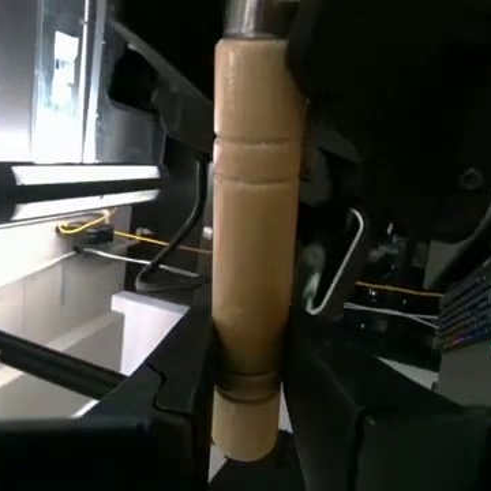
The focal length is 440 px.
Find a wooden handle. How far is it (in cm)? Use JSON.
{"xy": [258, 97], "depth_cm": 7.8}
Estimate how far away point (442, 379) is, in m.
1.169
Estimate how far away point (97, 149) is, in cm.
297.3
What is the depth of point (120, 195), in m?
2.697
